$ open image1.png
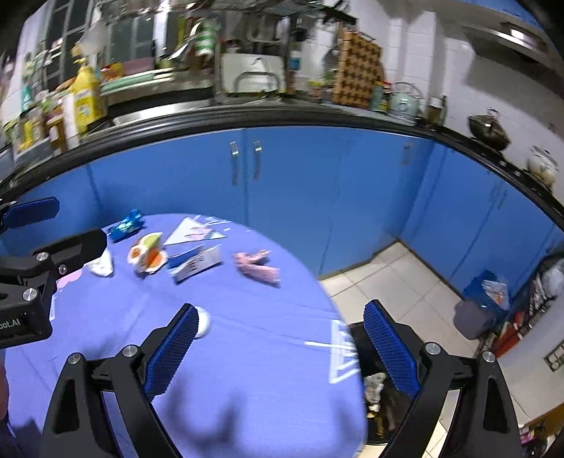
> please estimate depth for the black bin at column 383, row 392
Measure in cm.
Approximately 36.6 centimeters
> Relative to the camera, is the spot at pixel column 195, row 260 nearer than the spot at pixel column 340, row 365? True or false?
False
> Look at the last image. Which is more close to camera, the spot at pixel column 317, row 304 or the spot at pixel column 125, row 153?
The spot at pixel column 317, row 304
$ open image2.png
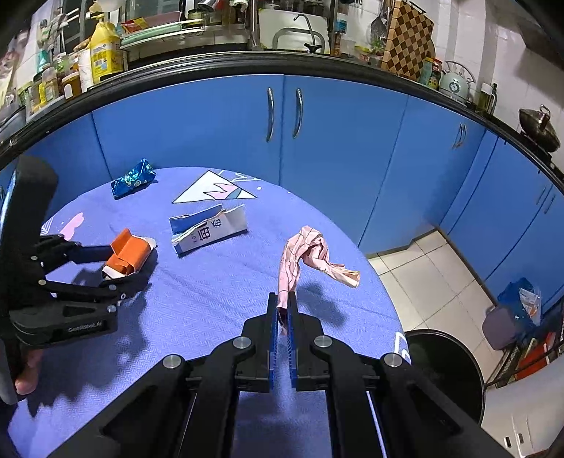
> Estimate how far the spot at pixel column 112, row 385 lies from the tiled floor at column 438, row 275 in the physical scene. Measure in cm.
Approximately 126.4 centimeters
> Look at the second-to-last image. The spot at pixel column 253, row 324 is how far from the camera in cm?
Approximately 25.4 centimeters
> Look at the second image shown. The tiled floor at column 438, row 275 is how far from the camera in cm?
Approximately 93.7 centimeters
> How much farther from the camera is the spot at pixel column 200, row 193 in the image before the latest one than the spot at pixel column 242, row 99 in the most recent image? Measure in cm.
15.4 centimeters
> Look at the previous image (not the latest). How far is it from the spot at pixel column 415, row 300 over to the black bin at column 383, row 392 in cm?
Approximately 80.4 centimeters
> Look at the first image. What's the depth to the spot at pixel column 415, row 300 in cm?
Approximately 100.3 centimeters
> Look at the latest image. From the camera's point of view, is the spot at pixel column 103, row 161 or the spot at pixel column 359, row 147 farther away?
The spot at pixel column 359, row 147
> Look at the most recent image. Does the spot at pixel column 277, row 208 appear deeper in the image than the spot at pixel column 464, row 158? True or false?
False
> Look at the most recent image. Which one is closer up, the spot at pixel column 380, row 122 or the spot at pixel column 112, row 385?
The spot at pixel column 112, row 385
